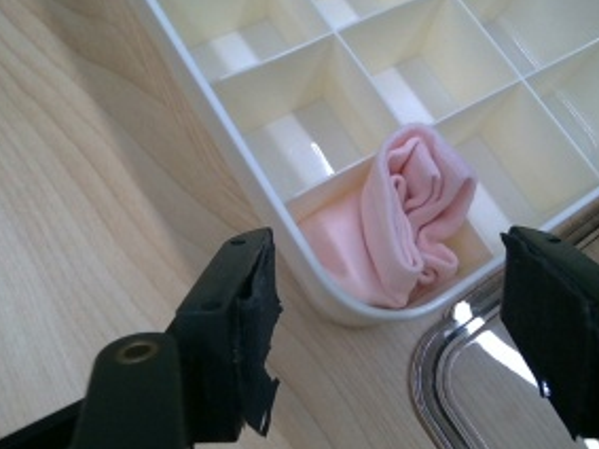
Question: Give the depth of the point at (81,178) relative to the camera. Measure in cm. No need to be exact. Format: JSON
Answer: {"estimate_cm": 22}

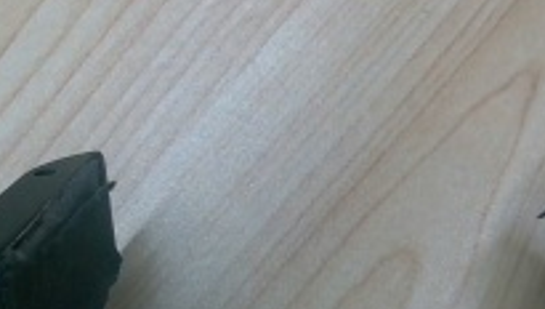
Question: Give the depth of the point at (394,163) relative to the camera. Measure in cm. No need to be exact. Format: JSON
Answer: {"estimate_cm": 11}

